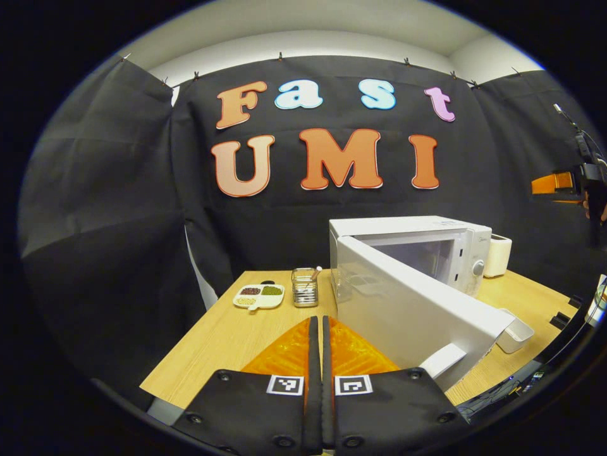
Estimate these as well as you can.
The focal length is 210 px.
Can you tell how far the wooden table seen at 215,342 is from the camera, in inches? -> 15 in
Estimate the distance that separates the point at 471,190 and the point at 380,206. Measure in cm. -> 58 cm
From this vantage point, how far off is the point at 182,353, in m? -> 0.31 m
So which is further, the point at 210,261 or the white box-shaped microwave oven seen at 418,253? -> The point at 210,261
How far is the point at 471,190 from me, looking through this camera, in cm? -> 81 cm
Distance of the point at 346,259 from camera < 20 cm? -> No
